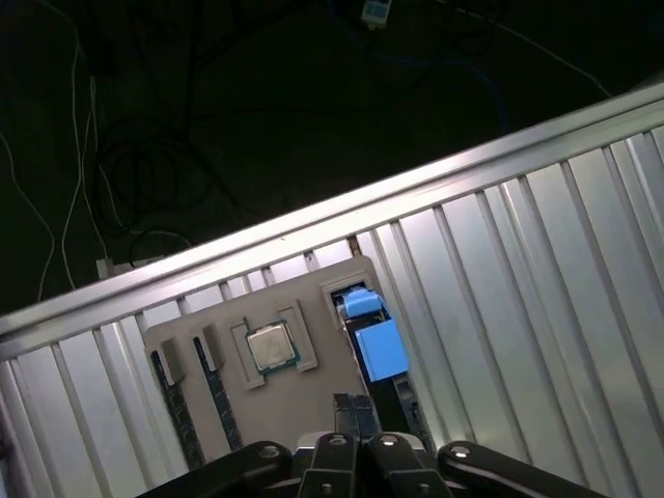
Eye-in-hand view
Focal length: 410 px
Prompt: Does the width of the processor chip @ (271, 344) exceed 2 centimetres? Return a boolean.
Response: True

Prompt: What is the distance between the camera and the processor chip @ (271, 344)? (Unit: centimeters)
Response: 33.9 centimetres

